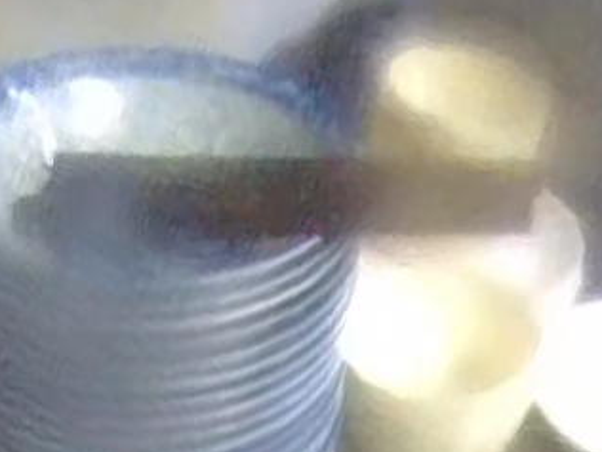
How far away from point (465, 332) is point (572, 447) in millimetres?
89

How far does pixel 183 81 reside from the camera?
2.002 feet

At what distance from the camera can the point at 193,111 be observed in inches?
24.37

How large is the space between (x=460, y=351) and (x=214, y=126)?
0.748 ft

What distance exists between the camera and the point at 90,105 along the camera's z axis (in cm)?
62.2

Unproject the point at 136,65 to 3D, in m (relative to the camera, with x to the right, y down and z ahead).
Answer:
(-0.078, -0.075, 0.608)

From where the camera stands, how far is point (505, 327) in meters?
0.743

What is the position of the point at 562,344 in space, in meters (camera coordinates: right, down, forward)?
(0.148, 0.067, 0.722)

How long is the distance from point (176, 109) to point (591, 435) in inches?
11.97

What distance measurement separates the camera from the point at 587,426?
726mm

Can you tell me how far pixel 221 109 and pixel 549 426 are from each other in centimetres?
27.1

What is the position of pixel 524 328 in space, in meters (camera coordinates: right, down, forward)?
(0.129, 0.059, 0.738)

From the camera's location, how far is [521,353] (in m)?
0.746

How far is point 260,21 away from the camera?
87.6 cm

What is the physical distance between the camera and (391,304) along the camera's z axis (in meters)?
0.756

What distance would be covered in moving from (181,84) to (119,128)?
42mm

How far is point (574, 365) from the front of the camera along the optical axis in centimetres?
72.5

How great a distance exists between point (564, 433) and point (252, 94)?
0.274m
